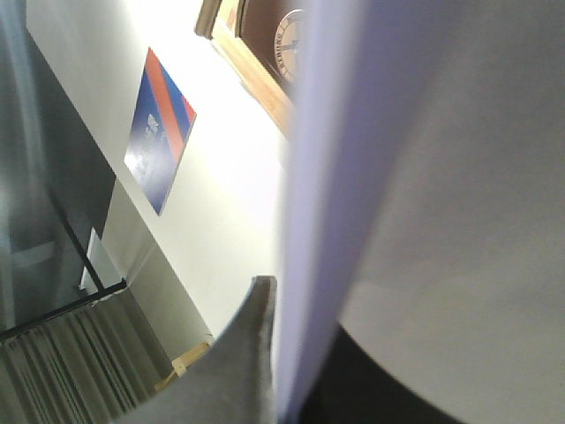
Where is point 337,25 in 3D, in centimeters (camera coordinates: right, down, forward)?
(2.3, -7.5, 19.1)

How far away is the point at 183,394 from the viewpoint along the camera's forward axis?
0.065 meters

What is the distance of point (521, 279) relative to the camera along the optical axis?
28.1 cm

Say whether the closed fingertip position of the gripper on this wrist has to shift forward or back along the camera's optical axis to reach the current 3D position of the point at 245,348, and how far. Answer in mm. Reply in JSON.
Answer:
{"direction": "back", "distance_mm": 50}

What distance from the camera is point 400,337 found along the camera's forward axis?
1.176ft

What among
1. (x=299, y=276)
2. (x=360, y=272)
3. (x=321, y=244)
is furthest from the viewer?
(x=360, y=272)

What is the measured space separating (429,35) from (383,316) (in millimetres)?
220

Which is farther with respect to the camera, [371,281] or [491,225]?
[371,281]

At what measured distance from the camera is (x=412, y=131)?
0.267m

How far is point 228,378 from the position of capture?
71mm

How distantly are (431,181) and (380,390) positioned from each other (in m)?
0.234

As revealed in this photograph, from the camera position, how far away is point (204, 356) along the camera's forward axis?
0.269ft

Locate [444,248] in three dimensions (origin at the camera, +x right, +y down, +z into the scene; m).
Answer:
(0.110, 0.034, 0.302)

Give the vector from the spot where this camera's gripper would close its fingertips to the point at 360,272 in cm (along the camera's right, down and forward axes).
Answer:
(5.7, 2.6, 20.8)

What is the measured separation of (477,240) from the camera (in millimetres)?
288

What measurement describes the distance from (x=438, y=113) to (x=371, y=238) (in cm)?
9.7

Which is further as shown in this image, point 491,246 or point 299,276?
point 491,246

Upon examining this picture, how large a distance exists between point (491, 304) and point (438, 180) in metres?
0.096

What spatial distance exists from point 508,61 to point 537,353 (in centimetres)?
19.1

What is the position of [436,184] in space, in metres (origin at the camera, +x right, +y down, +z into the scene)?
(0.098, -0.009, 0.284)

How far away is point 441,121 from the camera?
265 mm

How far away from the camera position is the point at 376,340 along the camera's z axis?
0.376 metres

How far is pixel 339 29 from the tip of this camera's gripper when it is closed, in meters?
0.125

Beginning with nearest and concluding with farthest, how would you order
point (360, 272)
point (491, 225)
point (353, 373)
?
1. point (353, 373)
2. point (491, 225)
3. point (360, 272)

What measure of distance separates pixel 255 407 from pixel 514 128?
23.8 centimetres

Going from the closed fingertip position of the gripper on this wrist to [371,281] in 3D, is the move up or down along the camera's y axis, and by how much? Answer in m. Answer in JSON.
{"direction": "down", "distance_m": 0.034}
